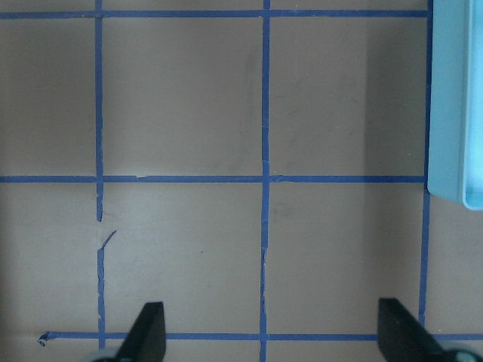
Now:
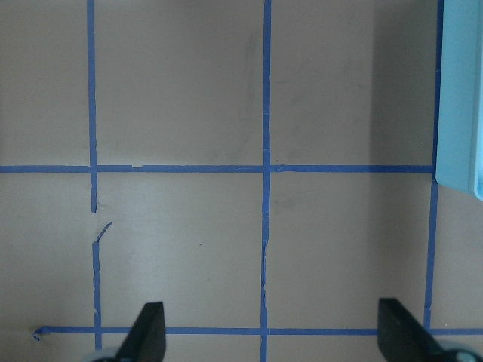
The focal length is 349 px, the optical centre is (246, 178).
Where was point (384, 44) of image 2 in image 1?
[377, 61]
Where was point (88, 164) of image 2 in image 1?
[95, 175]
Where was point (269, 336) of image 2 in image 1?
[268, 342]
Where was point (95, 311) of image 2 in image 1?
[99, 317]
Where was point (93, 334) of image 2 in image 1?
[97, 339]
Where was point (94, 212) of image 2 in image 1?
[100, 220]
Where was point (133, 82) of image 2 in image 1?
[139, 96]
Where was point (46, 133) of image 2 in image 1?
[54, 145]
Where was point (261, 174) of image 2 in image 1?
[260, 184]
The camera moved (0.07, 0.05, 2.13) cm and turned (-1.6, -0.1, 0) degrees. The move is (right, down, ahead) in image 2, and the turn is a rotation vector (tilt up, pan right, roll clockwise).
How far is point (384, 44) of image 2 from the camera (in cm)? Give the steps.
Match in image 1: (377, 61)
Lens distortion: small
With the camera's turn undone = (377, 61) rotated by (1.6, 0.1, 0) degrees = (379, 50)
Parallax in y = 50 - 44 = 6 px, too small to triangulate
Estimated depth ~ 48.2 cm
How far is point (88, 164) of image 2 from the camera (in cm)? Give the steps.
Match in image 1: (95, 175)
Lens distortion: small
With the camera's turn undone = (95, 175) rotated by (1.6, 0.1, 0) degrees = (96, 165)
Parallax in x = 96 - 88 = 8 px, too small to triangulate
Estimated depth ~ 49.9 cm
